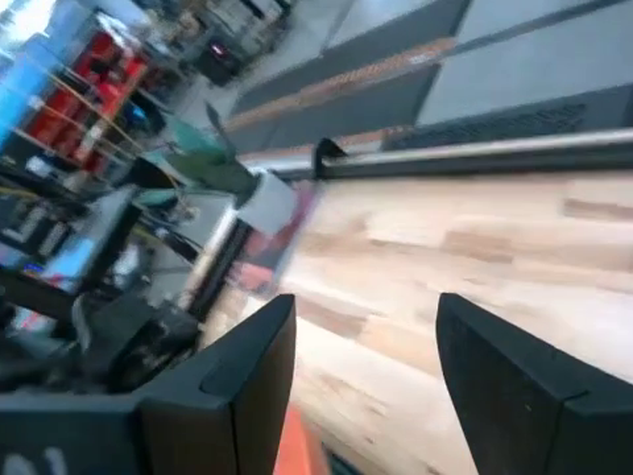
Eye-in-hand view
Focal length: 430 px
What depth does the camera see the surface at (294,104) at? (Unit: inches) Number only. 136.1
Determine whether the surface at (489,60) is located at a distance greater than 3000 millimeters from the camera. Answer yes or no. No.
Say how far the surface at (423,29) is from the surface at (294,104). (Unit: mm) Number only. 1219
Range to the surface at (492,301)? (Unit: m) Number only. 0.395
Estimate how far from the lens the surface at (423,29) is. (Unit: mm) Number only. 2580
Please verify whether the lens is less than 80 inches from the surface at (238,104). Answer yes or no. No.
